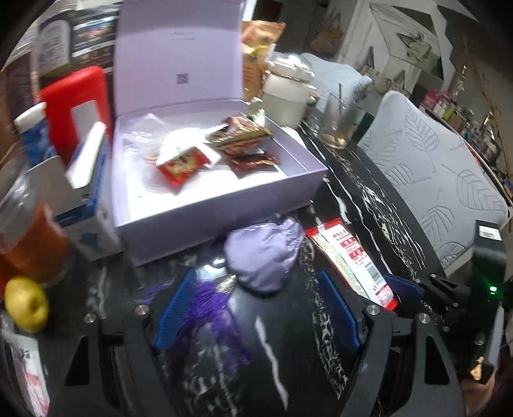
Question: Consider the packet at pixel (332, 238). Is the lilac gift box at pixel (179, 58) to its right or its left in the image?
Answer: Left.

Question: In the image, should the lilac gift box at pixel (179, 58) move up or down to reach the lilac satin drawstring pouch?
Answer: Down.

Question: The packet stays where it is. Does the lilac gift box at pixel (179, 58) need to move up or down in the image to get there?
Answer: Down.

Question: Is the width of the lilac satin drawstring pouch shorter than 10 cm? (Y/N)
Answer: Y.

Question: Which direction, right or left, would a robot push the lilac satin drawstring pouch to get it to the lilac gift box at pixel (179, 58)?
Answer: Left.

